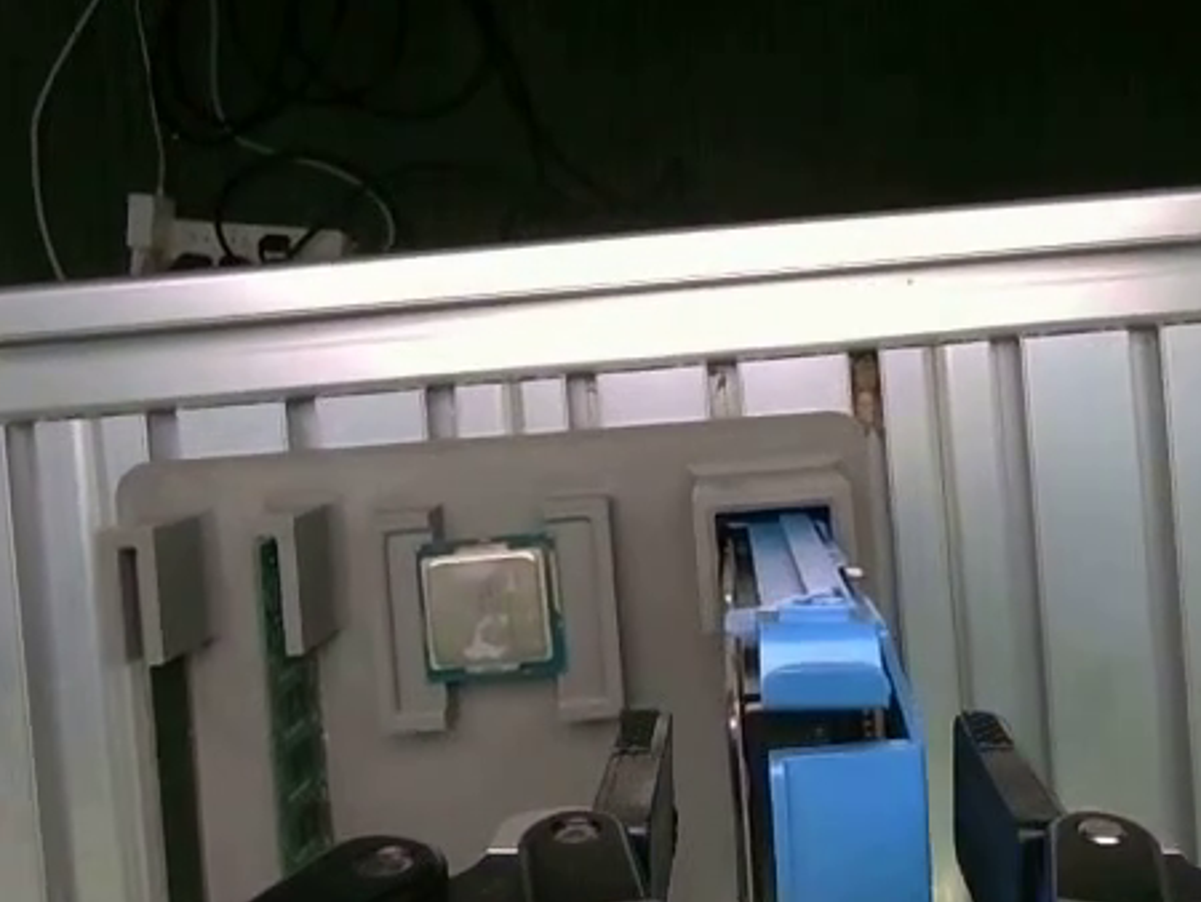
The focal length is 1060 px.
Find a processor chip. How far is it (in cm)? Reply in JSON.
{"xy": [484, 609], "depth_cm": 27.7}
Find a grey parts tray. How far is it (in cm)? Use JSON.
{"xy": [623, 465], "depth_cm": 28.9}
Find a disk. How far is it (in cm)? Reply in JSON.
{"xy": [839, 812], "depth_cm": 13.9}
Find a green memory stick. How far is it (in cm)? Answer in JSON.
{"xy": [286, 705], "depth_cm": 26.8}
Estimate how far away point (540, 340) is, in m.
0.30
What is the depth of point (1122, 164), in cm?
113.4
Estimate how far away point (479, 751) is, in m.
0.29
